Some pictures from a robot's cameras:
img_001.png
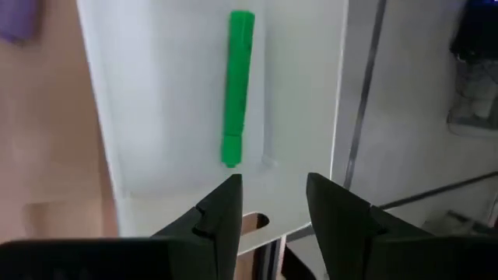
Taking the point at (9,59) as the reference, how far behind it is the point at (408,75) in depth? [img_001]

about 156.4 cm

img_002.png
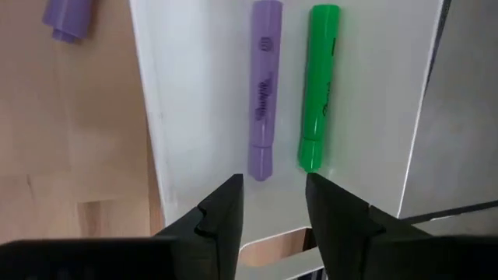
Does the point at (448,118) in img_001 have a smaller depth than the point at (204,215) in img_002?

no

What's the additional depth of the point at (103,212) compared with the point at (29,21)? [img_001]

about 5.8 cm

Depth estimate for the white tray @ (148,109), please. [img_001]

about 18.2 cm

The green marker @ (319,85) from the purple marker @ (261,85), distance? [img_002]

about 4.3 cm

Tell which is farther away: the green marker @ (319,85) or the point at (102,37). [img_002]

the green marker @ (319,85)

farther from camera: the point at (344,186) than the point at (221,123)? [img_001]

yes

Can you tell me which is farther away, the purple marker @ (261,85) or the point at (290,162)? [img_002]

the point at (290,162)

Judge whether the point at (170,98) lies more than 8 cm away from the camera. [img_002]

yes

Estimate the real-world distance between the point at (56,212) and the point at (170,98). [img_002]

about 10.3 cm

